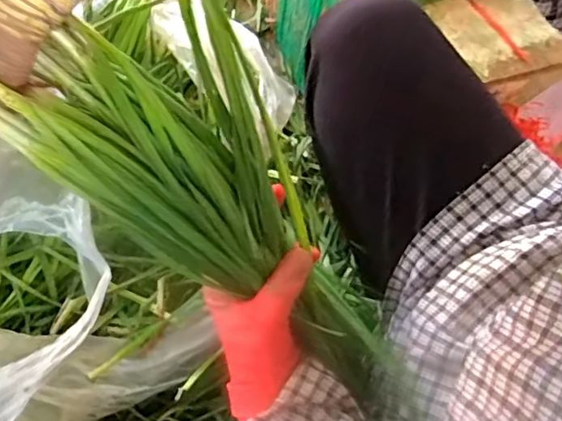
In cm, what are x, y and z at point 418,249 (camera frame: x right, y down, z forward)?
(12.2, 3.5, 51.4)

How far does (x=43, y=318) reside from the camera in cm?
57.8

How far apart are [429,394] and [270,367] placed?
129 mm

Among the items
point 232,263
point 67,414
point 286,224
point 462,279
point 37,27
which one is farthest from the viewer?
point 67,414

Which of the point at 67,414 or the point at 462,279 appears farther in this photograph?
the point at 67,414

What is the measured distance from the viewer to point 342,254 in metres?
0.706

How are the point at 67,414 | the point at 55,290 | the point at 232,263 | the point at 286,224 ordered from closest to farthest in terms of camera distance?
the point at 232,263 → the point at 286,224 → the point at 67,414 → the point at 55,290

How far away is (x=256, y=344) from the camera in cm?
39.2

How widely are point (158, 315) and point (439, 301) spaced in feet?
0.961

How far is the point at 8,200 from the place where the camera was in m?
0.496

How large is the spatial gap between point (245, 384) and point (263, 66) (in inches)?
18.63

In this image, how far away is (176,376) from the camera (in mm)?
539

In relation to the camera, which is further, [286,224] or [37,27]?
[286,224]

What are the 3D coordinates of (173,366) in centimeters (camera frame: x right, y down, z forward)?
(-10.8, 15.6, 54.5)

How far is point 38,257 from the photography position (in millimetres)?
585

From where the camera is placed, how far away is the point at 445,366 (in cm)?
43.1

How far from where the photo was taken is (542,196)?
498 millimetres

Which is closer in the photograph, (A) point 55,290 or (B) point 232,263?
(B) point 232,263

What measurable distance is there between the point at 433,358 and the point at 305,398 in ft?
0.360

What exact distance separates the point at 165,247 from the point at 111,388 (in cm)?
24.3

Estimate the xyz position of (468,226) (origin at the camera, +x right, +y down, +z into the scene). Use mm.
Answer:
(161, 14, 500)

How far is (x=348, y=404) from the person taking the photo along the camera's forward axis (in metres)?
0.405

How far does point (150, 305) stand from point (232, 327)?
0.220m
